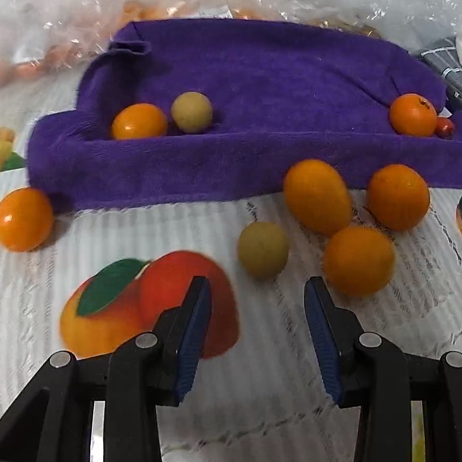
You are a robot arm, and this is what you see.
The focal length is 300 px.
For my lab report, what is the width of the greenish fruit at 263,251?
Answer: approx. 2.2cm
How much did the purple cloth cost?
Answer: I can't tell from a photo.
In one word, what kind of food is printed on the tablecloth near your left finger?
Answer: Fruit
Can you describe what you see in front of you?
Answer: A purple cloth lies across a pale tablecloth printed with fruit, with several orange fruits and a couple of small yellowish-brown round ones on and around it. Clear plastic is bunched up at the back, and two dark gripper fingers reach in from the bottom.
